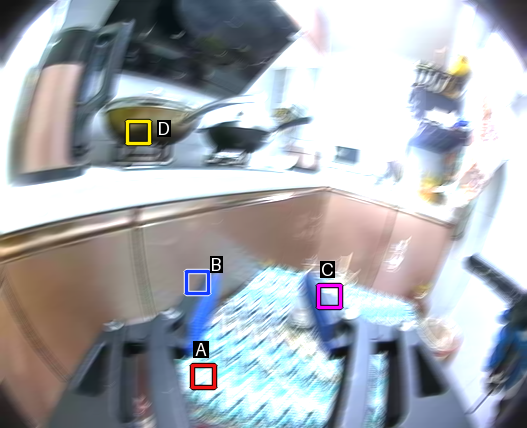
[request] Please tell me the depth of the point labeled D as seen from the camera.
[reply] The point labeled D lies at roughly 0.424 m from the camera.
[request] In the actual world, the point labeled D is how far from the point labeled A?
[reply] From the point labeled D to the point labeled A it is 0.584 m.
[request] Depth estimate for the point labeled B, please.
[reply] The point labeled B has a depth from the camera of 0.432 m.
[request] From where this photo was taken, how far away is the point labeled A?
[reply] Looking through the camera, the point labeled A is about 0.286 m away.
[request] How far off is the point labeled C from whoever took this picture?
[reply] The point labeled C is at a depth of 0.089 m.
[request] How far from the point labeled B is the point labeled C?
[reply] distance from the point labeled C to the point labeled B is roughly 0.400 m
